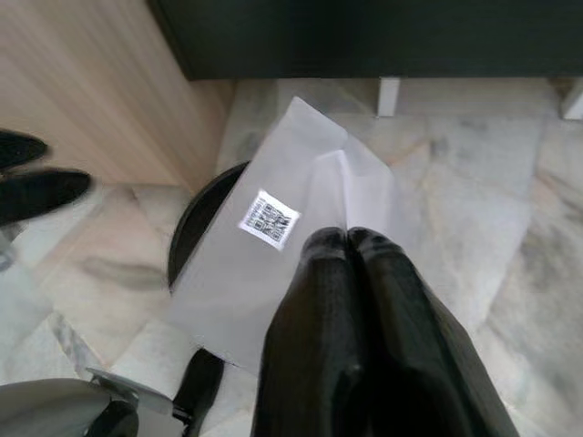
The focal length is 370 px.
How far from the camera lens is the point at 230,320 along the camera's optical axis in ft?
0.352

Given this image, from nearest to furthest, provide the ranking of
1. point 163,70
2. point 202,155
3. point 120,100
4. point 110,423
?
point 110,423
point 120,100
point 163,70
point 202,155

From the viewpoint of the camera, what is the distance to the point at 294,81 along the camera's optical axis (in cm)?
95.2

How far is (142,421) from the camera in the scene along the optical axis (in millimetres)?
413

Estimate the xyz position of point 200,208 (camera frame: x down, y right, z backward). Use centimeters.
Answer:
(-0.3, -12.8, -52.7)

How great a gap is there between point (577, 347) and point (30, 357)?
105.0 centimetres

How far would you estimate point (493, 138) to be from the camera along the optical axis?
823 mm

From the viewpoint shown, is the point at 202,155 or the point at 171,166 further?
the point at 202,155

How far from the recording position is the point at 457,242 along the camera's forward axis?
73.3 centimetres

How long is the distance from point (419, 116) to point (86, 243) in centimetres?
83.9

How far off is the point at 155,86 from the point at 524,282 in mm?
756

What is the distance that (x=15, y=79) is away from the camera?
510 millimetres

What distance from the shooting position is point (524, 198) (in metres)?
0.754

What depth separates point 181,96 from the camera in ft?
2.299

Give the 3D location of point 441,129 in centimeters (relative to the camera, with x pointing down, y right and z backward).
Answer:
(-18.6, 35.0, -84.8)

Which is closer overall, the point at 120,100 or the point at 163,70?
the point at 120,100

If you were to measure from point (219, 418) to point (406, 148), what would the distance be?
0.674 metres

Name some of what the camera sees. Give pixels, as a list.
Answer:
- clear plastic sheet [297, 246]
